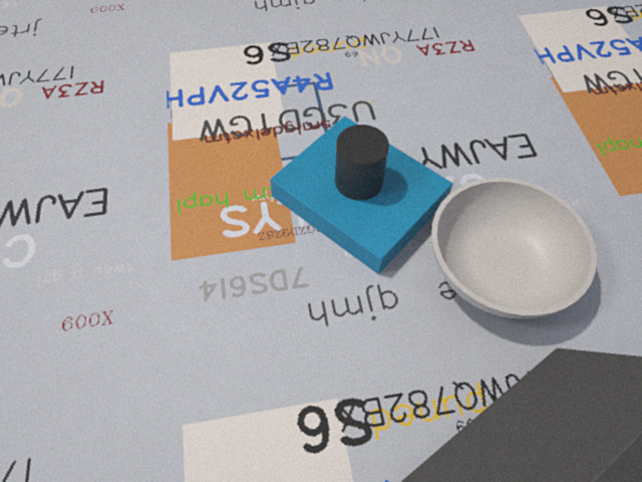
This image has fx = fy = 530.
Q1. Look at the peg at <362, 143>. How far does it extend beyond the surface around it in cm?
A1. 3.5 centimetres.

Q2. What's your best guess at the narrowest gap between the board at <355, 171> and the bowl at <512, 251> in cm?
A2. 0.9 centimetres.

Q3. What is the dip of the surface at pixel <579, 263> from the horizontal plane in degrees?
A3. 68 deg.

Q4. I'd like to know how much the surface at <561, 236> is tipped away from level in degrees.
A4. 57 deg.

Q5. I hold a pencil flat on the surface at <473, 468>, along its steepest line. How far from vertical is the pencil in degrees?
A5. 30 deg.

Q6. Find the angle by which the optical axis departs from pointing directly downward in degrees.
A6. 32 deg.

